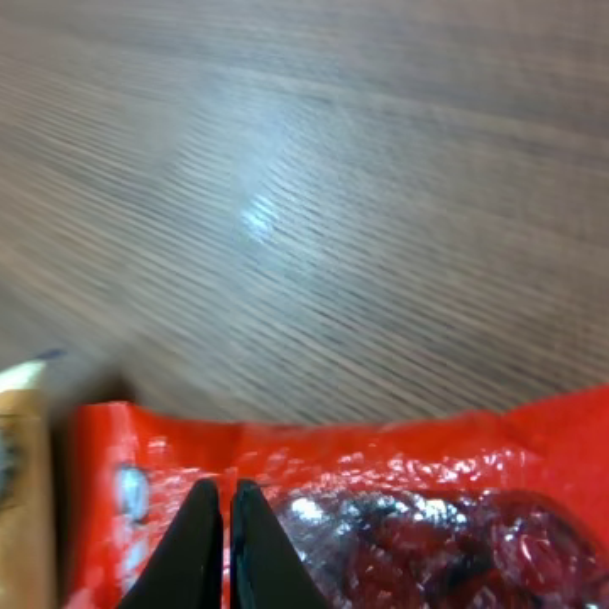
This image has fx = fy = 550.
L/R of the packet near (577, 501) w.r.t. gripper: Right
